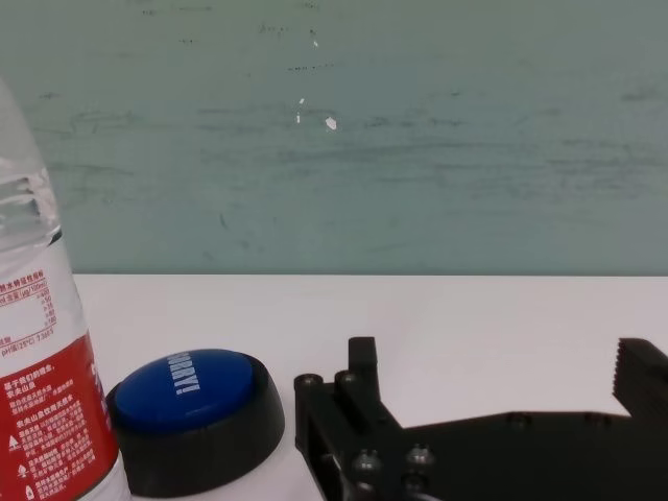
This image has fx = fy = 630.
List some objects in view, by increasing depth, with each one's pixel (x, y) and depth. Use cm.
- plastic water bottle: [57, 443], 21.5 cm
- blue push button: [183, 391], 28.6 cm

